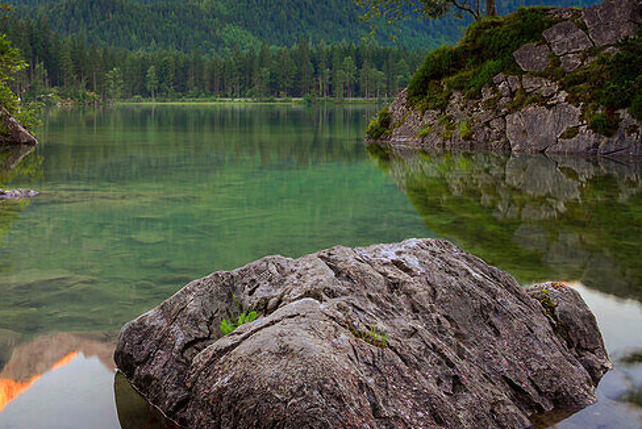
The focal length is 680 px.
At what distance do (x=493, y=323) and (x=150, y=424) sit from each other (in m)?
3.23

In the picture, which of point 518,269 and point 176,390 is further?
point 518,269

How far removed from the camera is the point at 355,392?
201 inches

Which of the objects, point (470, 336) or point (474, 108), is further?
point (474, 108)

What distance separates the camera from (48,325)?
7.74 metres

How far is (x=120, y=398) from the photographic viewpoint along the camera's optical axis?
617cm

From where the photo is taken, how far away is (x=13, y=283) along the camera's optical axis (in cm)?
918

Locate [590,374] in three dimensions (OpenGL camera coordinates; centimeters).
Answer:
(250, -146, -714)

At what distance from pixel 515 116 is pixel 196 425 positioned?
29.6m

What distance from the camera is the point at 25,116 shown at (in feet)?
116

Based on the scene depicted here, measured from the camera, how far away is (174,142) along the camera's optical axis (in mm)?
37039

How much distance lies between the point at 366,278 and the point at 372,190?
12.6m

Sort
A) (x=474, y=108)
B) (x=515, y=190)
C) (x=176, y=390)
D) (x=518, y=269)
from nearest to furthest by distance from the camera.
(x=176, y=390) → (x=518, y=269) → (x=515, y=190) → (x=474, y=108)

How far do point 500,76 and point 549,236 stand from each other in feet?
72.1

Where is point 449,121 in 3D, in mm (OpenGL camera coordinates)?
(6347, 4800, -34981)

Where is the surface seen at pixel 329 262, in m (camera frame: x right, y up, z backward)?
(0.05, -0.44, -6.79)

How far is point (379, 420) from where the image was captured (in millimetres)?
5142

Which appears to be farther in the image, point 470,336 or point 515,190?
point 515,190

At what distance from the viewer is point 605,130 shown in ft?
99.6

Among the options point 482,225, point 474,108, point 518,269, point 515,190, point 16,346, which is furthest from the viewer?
point 474,108

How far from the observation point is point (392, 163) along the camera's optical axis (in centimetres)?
2633

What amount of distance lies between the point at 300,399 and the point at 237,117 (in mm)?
70870

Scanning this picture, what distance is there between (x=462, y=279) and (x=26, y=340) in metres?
4.59
